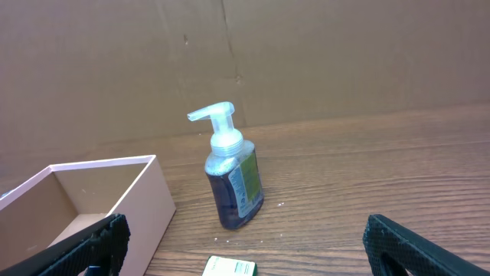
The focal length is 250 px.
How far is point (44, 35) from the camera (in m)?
0.60
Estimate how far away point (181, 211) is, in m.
0.40
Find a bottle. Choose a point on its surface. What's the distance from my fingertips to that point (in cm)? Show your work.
Where the fingertips would meet: at (242, 228), depth ≈ 9.5 cm
Bottle: at (230, 167), depth ≈ 30.8 cm
Forward = object depth − fingertip depth = 30.8 − 9.5 = 21.3 cm
Right of the fingertips ≈ -1.5 cm
Down from the fingertips ≈ 0.3 cm
Distance = √(forward² + right² + down²) = √(21.3² + (-1.5)² + 0.3²) = 21.4 cm
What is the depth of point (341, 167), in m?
0.42
